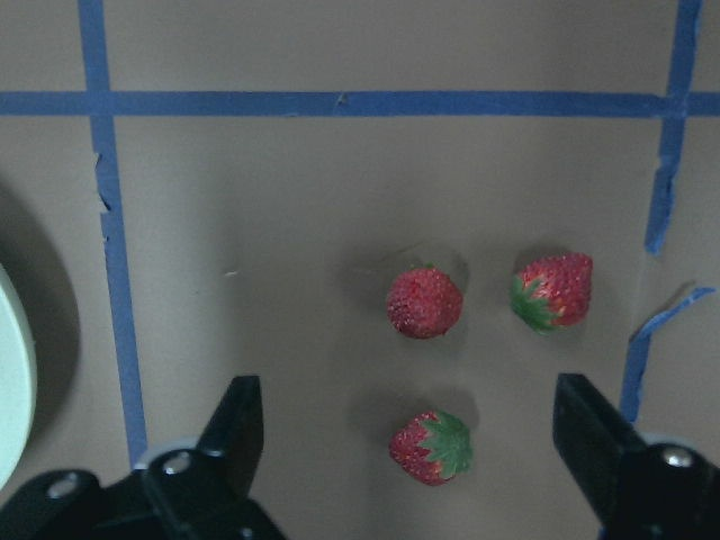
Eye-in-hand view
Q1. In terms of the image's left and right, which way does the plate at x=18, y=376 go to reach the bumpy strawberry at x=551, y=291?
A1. right

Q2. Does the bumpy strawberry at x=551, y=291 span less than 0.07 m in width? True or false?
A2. True

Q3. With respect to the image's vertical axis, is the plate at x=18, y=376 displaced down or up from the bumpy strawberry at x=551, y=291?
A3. down

